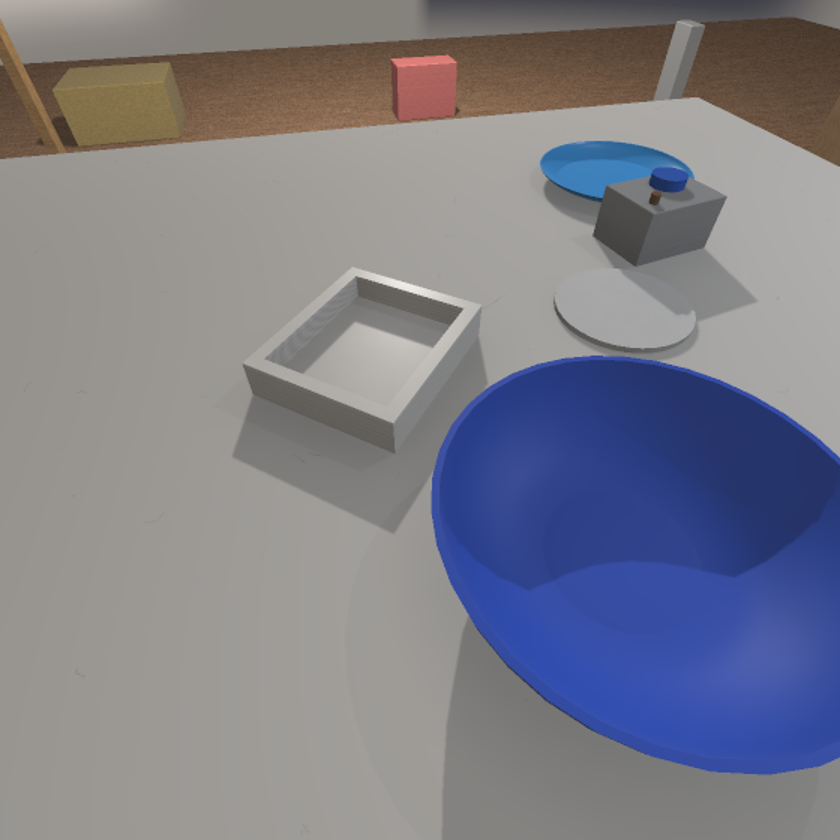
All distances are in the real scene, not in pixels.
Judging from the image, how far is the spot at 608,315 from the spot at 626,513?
15.2 cm
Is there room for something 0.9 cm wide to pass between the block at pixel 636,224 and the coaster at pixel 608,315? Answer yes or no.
yes
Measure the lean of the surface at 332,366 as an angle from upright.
90 degrees
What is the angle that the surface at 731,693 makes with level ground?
40 degrees
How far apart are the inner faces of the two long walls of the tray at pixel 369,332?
7.6 cm
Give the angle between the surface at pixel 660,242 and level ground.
90 degrees
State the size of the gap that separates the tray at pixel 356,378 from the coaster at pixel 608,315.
5.7 cm
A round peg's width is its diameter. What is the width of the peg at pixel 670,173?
2.6 cm
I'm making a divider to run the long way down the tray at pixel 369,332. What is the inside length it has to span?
9.2 cm
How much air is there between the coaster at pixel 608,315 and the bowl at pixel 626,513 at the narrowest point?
7.2 cm
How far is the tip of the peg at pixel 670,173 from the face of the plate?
0.8 cm
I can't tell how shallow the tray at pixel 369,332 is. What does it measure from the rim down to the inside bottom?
1.5 cm
